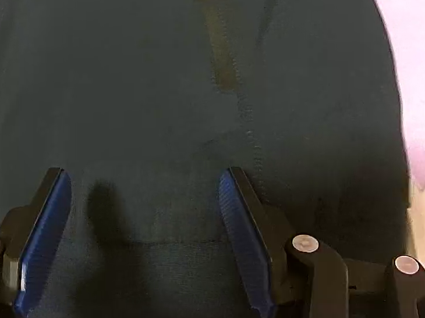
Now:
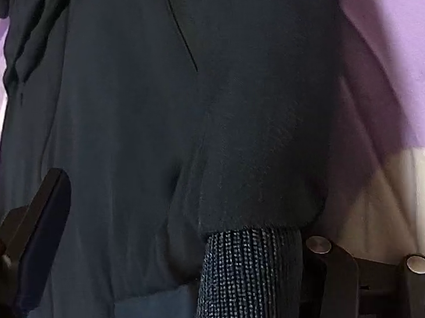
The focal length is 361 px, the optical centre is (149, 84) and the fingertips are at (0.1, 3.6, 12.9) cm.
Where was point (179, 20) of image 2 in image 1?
[203, 9]
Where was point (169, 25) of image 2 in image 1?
[188, 9]
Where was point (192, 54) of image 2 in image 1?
[215, 51]
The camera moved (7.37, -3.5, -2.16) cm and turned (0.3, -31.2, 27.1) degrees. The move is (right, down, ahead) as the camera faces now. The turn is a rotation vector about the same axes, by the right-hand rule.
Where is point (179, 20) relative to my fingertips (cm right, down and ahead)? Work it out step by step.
In image 1: (203, 9)
Lens distortion: small
Corrected for the turn = (203, 9) rotated by (-0.3, 31.2, -27.1) degrees = (382, -80)
Parallax in x = 382 − 179 = 203 px
Pixels from centre = 382 − 149 = 233 px
Depth = (focal length × move right − pixels from centre × move ahead) / parallax = (361 × 7.37 − 233 × (-2.16)) / 203 = (2660.57 − (-503.28)) / 203 = 3163.85 / 203 = 15.6 cm
Right of the camera = (x − centre x) × depth / focal length = (179 − 149) × 15.6 / 361 = 1.3 cm
Down from the camera = (y − centre y) × depth / focal length = (20 − 84) × 15.6 / 361 = -2.8 cm
From the fingertips = (right, down, depth) − fingertips = (1.3, -2.8, 15.6) − (0.1, 3.6, 12.9) = (1.2, -6.4, 2.7) cm
Would the fingertips close on that exact spot? no
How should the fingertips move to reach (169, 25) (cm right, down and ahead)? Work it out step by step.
In image 1: (188, 9)
Lens distortion: small
Corrected for the turn = (188, 9) rotated by (-0.3, 31.2, -27.1) degrees = (362, -68)
Parallax in x = 362 − 169 = 193 px
Pixels from centre = 362 − 149 = 213 px
Depth = (focal length × move right − pixels from centre × move ahead) / parallax = (361 × 7.37 − 213 × (-2.16)) / 193 = (2660.57 − (-460.08)) / 193 = 3120.65 / 193 = 16.2 cm
Right of the camera = (x − centre x) × depth / focal length = (169 − 149) × 16.2 / 361 = 0.9 cm
Down from the camera = (y − centre y) × depth / focal length = (25 − 84) × 16.2 / 361 = -2.6 cm
From the fingertips = (right, down, depth) − fingertips = (0.9, -2.6, 16.2) − (0.1, 3.6, 12.9) = (0.8, -6.2, 3.3) cm
Would the fingertips close on that exact spot? no
